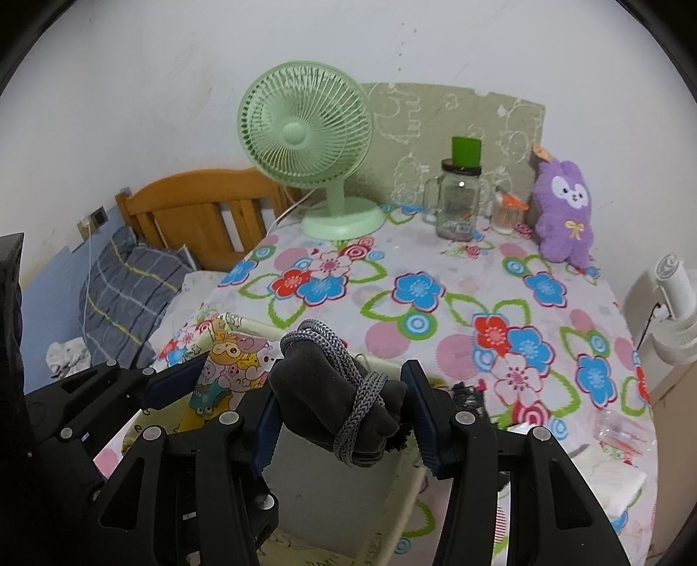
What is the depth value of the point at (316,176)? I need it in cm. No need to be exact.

Approx. 40 centimetres

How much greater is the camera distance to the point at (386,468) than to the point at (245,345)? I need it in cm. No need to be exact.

Approx. 5 centimetres

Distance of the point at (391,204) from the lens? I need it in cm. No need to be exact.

Approx. 59 centimetres

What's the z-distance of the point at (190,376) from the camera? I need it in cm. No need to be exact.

Approx. 13 centimetres

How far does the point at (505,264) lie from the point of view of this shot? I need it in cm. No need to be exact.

Approx. 40 centimetres

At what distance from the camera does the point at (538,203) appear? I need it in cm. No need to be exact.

Approx. 40 centimetres

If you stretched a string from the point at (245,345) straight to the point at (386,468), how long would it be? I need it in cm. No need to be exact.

Approx. 16 centimetres

